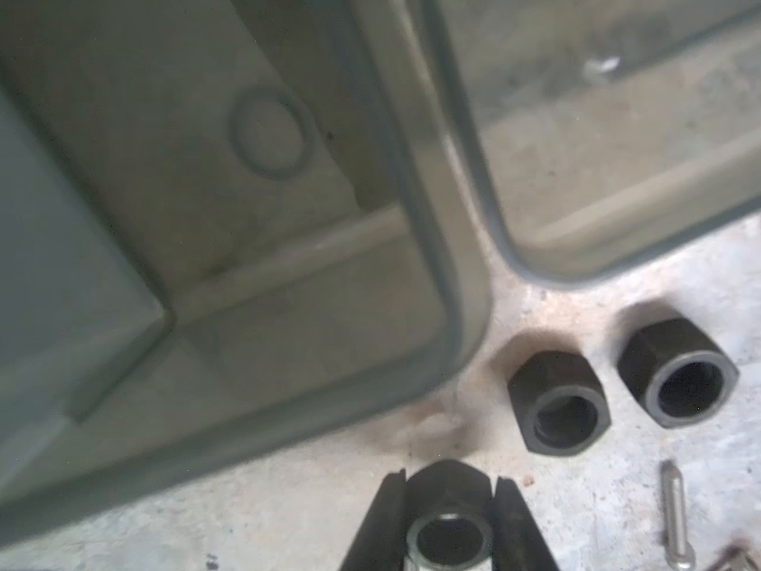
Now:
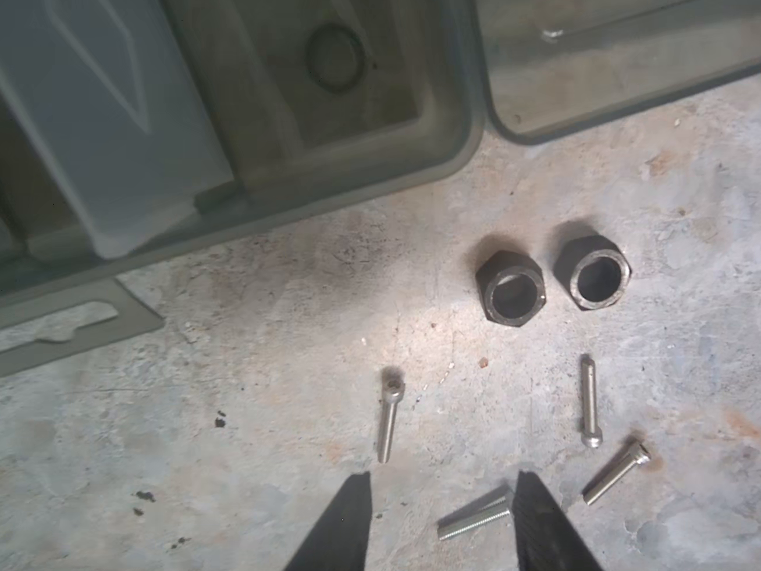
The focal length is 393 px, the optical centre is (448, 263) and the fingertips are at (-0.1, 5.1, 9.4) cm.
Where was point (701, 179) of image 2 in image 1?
out of view
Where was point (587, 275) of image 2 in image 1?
[671, 387]
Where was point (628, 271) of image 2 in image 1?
[730, 373]
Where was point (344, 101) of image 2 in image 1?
[296, 188]
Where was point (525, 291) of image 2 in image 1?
[578, 413]
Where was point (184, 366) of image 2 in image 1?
[157, 513]
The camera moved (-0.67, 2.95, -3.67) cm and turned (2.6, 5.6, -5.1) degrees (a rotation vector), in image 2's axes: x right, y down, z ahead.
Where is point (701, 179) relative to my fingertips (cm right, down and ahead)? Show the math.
Match in image 1: out of view, so can't triangulate
Depth by eye ≈ 13.1 cm
Right of the camera ≈ 8.5 cm
Down from the camera ≈ -2.6 cm
From the fingertips = (right, down, depth) − fingertips = (8.5, -2.6, 13.1) − (-0.1, 5.1, 9.4) = (8.6, -7.7, 3.7) cm
Between the fingers? no
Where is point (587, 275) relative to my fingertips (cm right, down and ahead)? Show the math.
Match in image 1: (671, 387)
Lens distortion: small
Without the rotation = (671, 387) rotated by (-2.6, -5.6, 5.1) degrees = (614, 418)
Parallax in y = 418 − 275 = 143 px
Pixels from centre = 418 − 263 = 155 px
Depth = (focal length × move down − pixels from centre × move ahead) ÷ parallax = (393 × 2.95 − 155 × (-3.67)) ÷ 143 = (1159.35 − (-568.85)) ÷ 143 = 1728.2 ÷ 143 = 12.1 cm
Right of the camera = (x − centre x) × depth ÷ focal length = (587 − 448) × 12.1 ÷ 393 = 4.3 cm
Down from the camera = (y − centre y) × depth ÷ focal length = (275 − 263) × 12.1 ÷ 393 = 0.4 cm
From the fingertips = (right, down, depth) − fingertips = (4.3, 0.4, 12.1) − (-0.1, 5.1, 9.4) = (4.4, -4.7, 2.7) cm
Between the fingers? no
